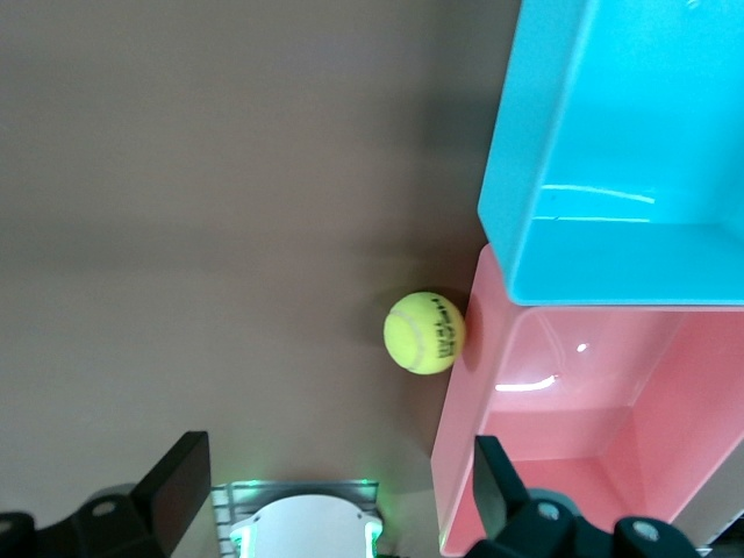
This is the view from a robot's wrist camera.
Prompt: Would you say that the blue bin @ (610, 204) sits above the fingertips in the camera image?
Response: Yes.

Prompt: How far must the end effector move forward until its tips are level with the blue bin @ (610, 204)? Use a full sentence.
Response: The gripper's remaining advance to be level with the blue bin @ (610, 204) is 0.20 metres.

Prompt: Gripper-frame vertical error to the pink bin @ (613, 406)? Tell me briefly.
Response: Move the gripper 0.12 metres down.

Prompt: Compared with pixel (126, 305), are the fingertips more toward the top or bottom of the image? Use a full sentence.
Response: The fingertips are nearer the bottom of the image than pixel (126, 305).

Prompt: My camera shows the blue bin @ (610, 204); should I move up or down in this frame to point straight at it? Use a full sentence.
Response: To point right at the blue bin @ (610, 204), the image-frame shift for the gripper is up.

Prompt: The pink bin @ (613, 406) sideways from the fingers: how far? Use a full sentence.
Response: The left/right gap between the gripper fingers and the pink bin @ (613, 406) measures 0.28 metres to the right.

